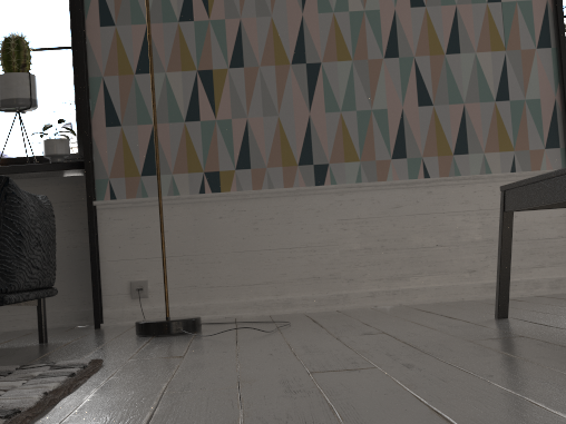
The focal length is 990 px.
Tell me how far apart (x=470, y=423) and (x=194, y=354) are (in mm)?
1563

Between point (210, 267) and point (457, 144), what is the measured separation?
133 cm

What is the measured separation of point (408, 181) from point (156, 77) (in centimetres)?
131

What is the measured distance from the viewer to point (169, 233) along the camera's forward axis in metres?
4.67

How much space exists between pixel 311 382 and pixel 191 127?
9.20 ft

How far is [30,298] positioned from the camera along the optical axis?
3.35 meters

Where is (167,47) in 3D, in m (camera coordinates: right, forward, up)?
(-0.55, 4.72, 0.79)

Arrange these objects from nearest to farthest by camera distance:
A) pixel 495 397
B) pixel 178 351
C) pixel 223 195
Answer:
pixel 495 397, pixel 178 351, pixel 223 195

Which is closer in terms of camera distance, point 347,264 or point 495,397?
point 495,397

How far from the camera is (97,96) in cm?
469

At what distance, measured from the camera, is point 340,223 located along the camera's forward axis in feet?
15.5

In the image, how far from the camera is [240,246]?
184 inches

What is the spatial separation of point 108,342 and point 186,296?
40.6 inches

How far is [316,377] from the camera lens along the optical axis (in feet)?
7.02

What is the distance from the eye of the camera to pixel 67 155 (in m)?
4.66

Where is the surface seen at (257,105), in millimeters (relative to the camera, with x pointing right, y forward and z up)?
(-121, 4729, 514)

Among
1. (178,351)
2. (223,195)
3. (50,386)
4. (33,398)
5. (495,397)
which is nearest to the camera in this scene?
(495,397)

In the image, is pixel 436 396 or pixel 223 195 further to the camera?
pixel 223 195

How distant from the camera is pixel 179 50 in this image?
15.5ft

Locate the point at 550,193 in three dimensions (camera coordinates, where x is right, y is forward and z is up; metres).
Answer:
(0.78, 2.88, 0.06)

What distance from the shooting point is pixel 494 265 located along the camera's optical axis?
15.6ft

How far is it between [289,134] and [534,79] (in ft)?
4.01

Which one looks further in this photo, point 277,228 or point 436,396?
point 277,228
